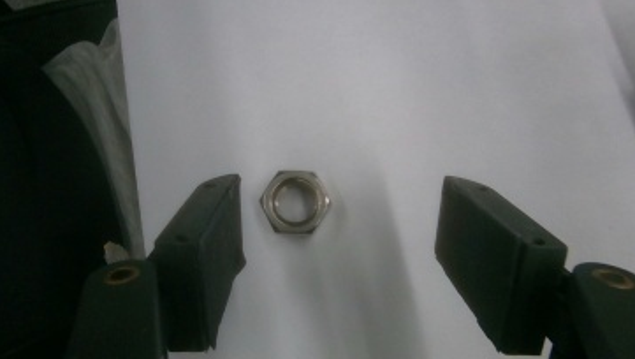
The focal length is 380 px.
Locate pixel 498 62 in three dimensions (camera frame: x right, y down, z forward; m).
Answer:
(0.067, -0.044, 0.144)

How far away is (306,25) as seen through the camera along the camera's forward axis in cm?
14.5

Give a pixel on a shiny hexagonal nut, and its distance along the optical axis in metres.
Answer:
(294,201), 0.132 metres

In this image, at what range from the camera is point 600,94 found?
14.2 cm

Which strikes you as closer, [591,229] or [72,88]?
[591,229]

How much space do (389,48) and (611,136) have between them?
0.085m

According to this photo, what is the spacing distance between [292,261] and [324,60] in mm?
74

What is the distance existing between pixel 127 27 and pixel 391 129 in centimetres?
10.9

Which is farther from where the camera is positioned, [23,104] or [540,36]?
[23,104]

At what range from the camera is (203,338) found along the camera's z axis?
69 mm

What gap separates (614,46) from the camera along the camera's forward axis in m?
0.145

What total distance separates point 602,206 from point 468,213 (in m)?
0.083

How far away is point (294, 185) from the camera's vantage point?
5.16 inches

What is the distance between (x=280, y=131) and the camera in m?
0.139

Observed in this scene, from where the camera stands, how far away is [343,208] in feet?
0.442

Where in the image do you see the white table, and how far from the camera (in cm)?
(391, 69), 14.3 cm

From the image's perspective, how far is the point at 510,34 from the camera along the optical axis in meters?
0.146

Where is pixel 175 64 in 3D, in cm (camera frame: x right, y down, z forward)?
(-5.4, -4.4, 14.3)
